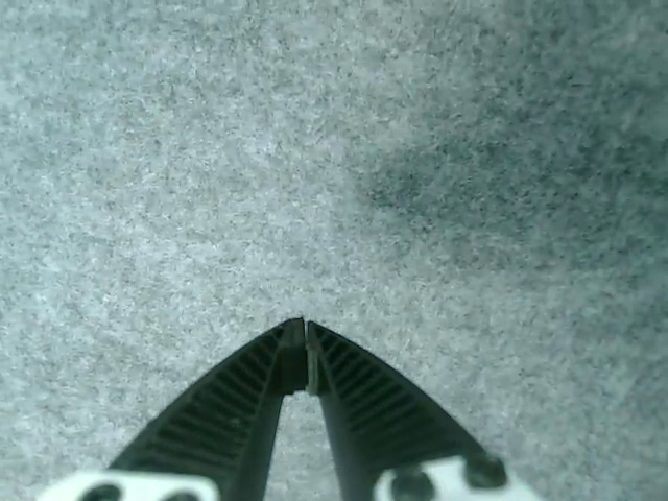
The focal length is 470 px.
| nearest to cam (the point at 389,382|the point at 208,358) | point at 389,382 |
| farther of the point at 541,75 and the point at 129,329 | point at 129,329 |
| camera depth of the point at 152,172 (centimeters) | 17.5 |
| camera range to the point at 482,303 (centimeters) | 17.9 |
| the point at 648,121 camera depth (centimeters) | 15.8 |
